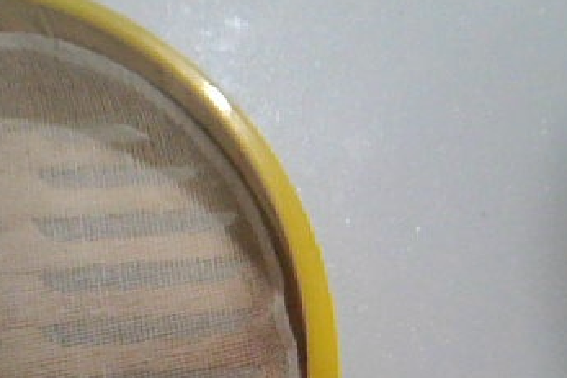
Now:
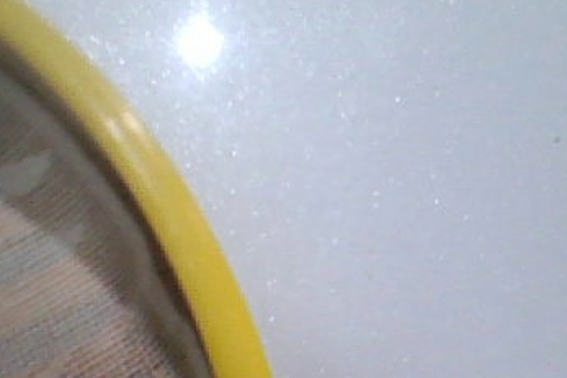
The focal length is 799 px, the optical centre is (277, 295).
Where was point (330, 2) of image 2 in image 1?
[341, 118]
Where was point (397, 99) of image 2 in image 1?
[389, 184]
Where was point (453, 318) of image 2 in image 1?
[431, 335]
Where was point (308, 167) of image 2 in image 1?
[327, 232]
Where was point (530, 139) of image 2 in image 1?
[483, 211]
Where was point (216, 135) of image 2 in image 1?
hidden
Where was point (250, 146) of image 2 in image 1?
hidden
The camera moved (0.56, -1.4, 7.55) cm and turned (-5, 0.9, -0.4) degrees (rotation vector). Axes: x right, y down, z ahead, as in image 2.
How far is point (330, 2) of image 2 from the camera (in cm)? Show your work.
Same point in image 1: (341, 118)
Lens distortion: small
With the camera's turn undone = (341, 118) rotated by (5, -0.9, 0.4) degrees = (331, 44)
Shift in y = 44 - 2 = 42 px
Pixels from centre = 44 - 295 = -251 px
Depth = (focal length * move down - pixels from centre * move ahead) / shift = (799 * (-1.4) - (-251) * 7.55) / 42 = (-1118.6 - (-1895.05)) / 42 = 776.45 / 42 = 18.5 cm
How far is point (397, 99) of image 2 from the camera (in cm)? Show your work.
Same point in image 1: (389, 184)
Lens distortion: small
With the camera's turn undone = (389, 184) rotated by (5, -0.9, 0.4) degrees = (379, 113)
Shift in x = 379 - 397 = -18 px
Pixels from centre = 379 - 277 = 102 px
Depth = (focal length * move right - pixels from centre * move ahead) / shift = (799 * 0.56 - 102 * 7.55) / (-18) = (447.44 - 770.1) / (-18) = -322.66 / (-18) = 17.9 cm
